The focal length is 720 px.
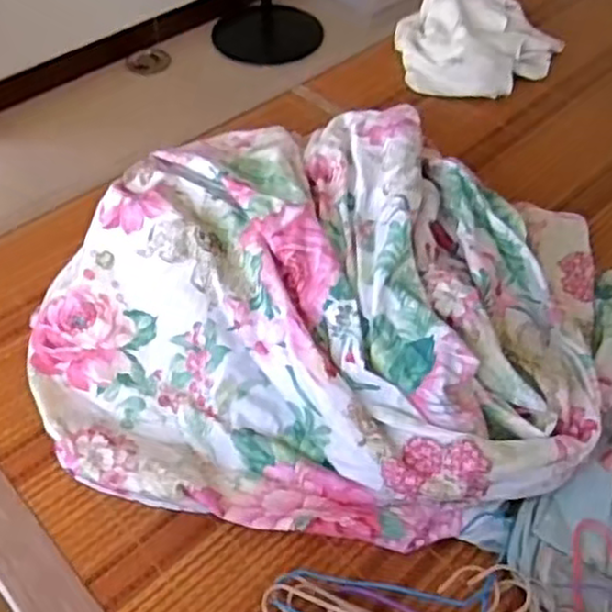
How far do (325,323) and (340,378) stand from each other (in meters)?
0.078

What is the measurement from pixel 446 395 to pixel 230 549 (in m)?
0.298

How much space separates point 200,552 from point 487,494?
0.325 m

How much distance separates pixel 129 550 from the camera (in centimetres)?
81.1

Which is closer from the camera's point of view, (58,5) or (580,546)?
(580,546)

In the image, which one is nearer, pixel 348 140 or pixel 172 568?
pixel 172 568

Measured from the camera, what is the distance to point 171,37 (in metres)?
2.376

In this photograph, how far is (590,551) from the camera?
789mm

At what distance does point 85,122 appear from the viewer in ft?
7.686

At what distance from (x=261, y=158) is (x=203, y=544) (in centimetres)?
51.4

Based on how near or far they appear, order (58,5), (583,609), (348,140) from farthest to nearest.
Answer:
(58,5)
(348,140)
(583,609)

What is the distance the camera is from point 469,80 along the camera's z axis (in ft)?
4.435

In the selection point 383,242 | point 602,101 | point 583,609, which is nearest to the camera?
point 583,609

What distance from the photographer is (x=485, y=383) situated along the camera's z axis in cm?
82.3

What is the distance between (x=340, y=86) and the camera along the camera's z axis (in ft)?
4.605

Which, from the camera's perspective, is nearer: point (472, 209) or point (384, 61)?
point (472, 209)

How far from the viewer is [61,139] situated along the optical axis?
2.320 meters

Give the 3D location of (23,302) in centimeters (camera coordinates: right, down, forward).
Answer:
(-40.5, -0.5, 103.5)

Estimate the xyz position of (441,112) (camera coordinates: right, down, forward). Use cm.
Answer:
(25.4, -36.2, 134.7)

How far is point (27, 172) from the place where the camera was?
7.591ft

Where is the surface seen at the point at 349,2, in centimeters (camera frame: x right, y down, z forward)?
(15.5, -109.4, 259.4)

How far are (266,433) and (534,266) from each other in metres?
0.407

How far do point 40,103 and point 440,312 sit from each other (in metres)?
1.826
